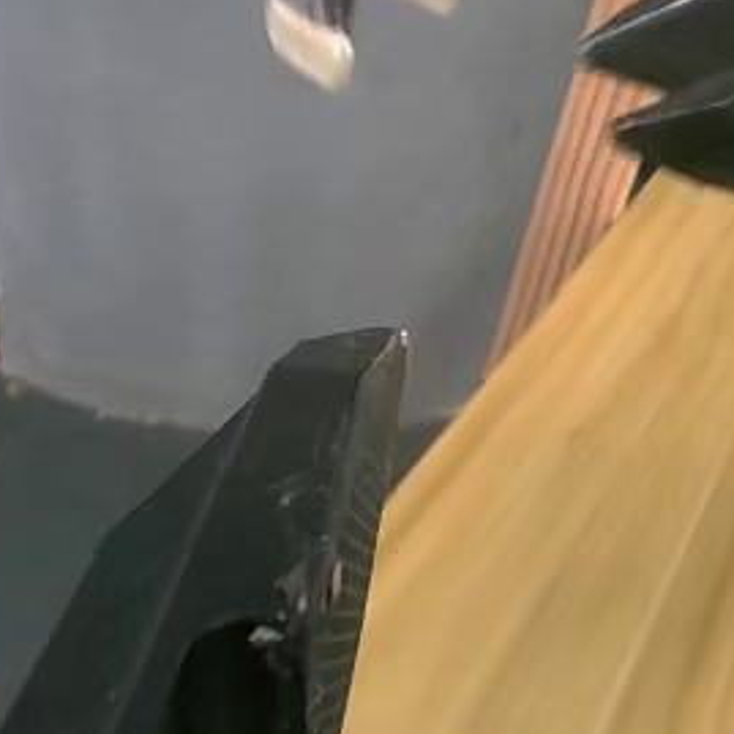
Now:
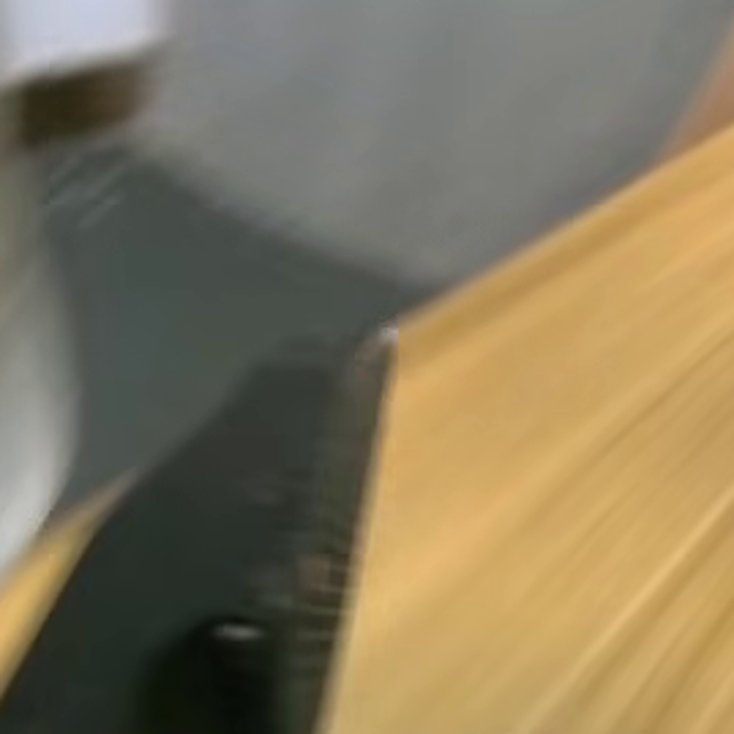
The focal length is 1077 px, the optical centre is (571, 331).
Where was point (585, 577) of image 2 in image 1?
out of view
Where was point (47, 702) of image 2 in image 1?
on the gripper
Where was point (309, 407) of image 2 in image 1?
on the gripper
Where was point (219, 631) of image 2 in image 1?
on the gripper
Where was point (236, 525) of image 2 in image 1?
on the gripper
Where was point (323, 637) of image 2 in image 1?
on the gripper
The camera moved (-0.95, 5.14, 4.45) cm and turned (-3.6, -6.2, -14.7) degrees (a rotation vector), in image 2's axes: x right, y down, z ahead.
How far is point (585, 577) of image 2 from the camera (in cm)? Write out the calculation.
In image 1: out of view, so can't triangulate
Depth by eye ≈ 28.6 cm
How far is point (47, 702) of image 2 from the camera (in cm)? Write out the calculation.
In image 1: it moves with the camera, so can't triangulate
Depth by eye ≈ 6.3 cm
